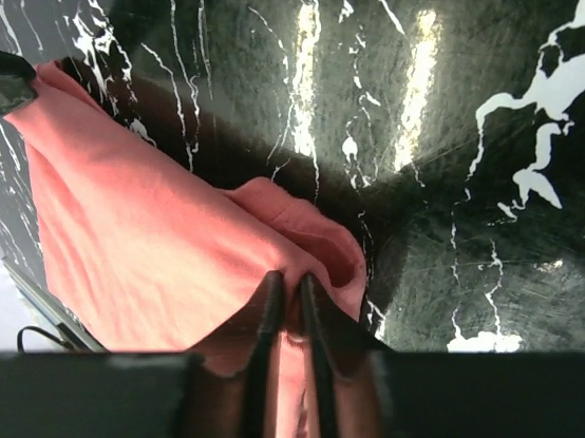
* **3D distance between the point at column 359, row 44 and the point at column 43, row 101:** 7 inches
* **straight-line distance the point at column 464, row 285 to the point at column 498, row 36:** 3 inches
* **the point at column 529, row 204 or the point at column 43, row 101 nearer camera:** The point at column 529, row 204
* **the point at column 359, row 44 depth value:** 5 inches
* **front-most of the point at column 39, row 373, the point at column 464, row 285:** The point at column 39, row 373
* **lens-to-point at column 209, row 310 distance:** 8 inches
* **sensor-to-point at column 498, row 36 distance:** 4 inches
